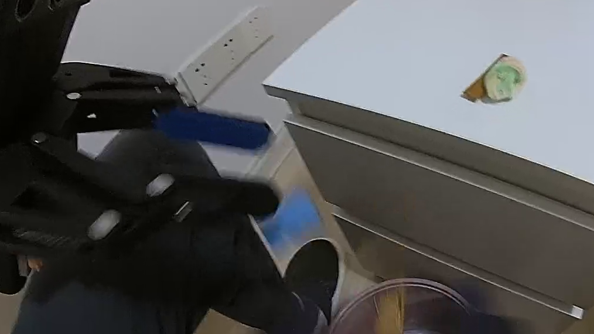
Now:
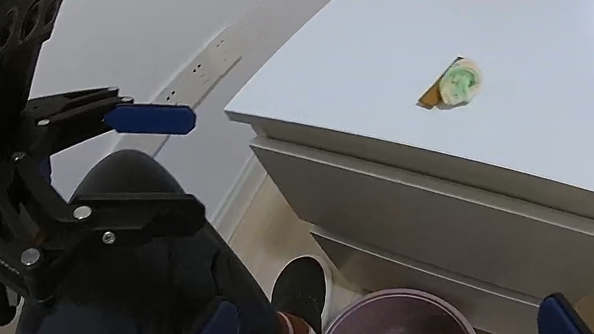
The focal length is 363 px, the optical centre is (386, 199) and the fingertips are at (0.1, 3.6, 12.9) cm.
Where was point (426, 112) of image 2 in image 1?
[470, 105]
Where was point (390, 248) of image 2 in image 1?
[412, 236]
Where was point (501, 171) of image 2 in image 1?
[536, 168]
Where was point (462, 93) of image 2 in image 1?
[507, 89]
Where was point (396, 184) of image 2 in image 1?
[429, 172]
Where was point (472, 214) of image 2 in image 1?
[502, 209]
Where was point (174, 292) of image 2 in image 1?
[193, 268]
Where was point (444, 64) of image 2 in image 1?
[489, 60]
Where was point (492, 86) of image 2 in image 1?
[535, 86]
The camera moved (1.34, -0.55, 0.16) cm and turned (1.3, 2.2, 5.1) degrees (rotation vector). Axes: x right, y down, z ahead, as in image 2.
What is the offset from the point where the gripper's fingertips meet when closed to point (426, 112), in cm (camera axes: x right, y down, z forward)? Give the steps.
In image 1: (470, 105)
Lens distortion: too large to triangulate
Estimated depth ≈ 24.1 cm
Right of the camera ≈ 2.8 cm
Down from the camera ≈ -5.9 cm
Offset = (right, down, depth) − fingertips = (2.8, -5.9, 24.1) − (0.1, 3.6, 12.9) = (2.7, -9.5, 11.2) cm
Would closing now pinch that exact spot? no
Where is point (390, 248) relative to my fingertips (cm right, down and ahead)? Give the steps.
In image 1: (412, 236)
Lens distortion: small
Without the rotation = (412, 236) rotated by (-1.3, -2.2, -5.1) degrees = (402, 242)
Disparity in x = 402 − 390 = 12 px
Pixels from centre = 402 − 386 = 16 px
Depth = (focal length × move right − pixels from centre × move ahead) / disparity = (363 × 1.34 − 16 × 0.16) / 12 = (486.42 − 2.56) / 12 = 483.86 / 12 = 40.3 cm
Right of the camera = (x − centre x) × depth / focal length = (390 − 386) × 40.3 / 363 = 0.4 cm
Down from the camera = (y − centre y) × depth / focal length = (248 − 199) × 40.3 / 363 = 5.4 cm
Offset = (right, down, depth) − fingertips = (0.4, 5.4, 40.3) − (0.1, 3.6, 12.9) = (0.3, 1.8, 27.4) cm
Would closing now pinch that exact spot? no
